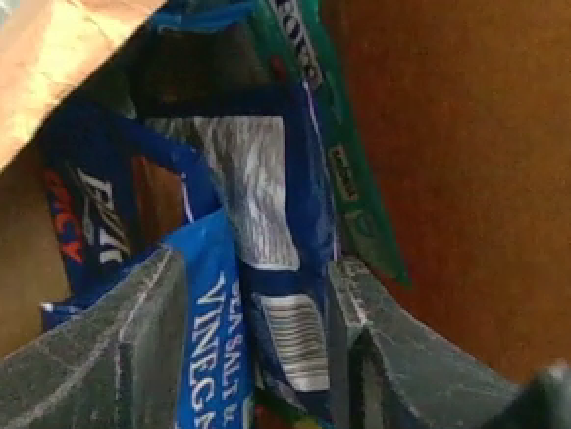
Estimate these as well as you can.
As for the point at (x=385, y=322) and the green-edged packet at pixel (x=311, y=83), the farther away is the green-edged packet at pixel (x=311, y=83).
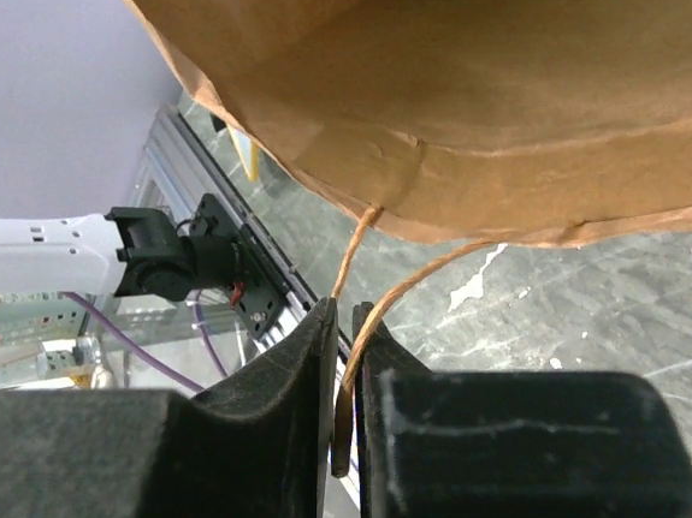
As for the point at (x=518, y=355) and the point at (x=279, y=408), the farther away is the point at (x=518, y=355).
